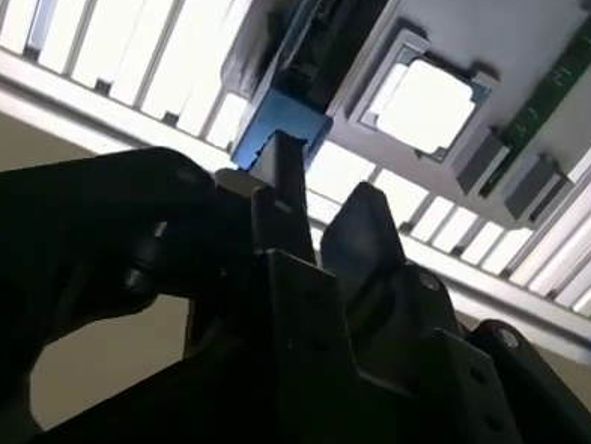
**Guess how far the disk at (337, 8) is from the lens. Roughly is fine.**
Estimated at 0.16 meters.

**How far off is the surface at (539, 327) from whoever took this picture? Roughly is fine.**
The camera is 0.42 meters from the surface at (539, 327).

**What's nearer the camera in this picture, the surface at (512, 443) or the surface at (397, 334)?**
Pretty sure it's the surface at (512, 443).

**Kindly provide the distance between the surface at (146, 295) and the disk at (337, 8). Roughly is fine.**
Straight line: 0.09 meters.

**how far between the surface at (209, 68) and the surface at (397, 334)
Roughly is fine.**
Best guess: 0.25 meters.

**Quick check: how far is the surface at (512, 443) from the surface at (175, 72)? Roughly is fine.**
approx 0.28 meters

